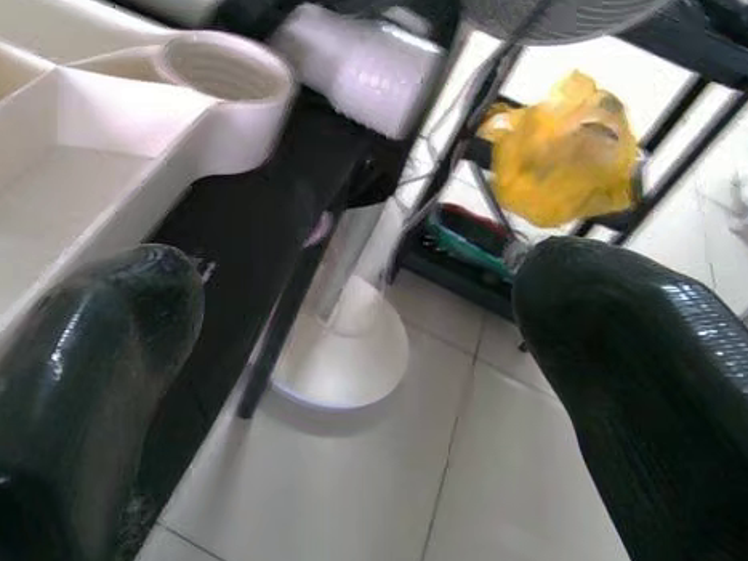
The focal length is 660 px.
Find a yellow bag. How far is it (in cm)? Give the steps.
Location: (567, 149)
Edges: (547, 97), (578, 217)
Size in the image = √((578 − 547)² + (217 − 97)²) = 124 px
True size ≈ 20.5 cm
Depth = focal length × true size / size in the image = 660 × 20.5 / 124 = 109.1 cm
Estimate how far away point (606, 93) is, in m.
1.05
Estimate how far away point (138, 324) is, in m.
0.08
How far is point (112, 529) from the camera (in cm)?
7.0
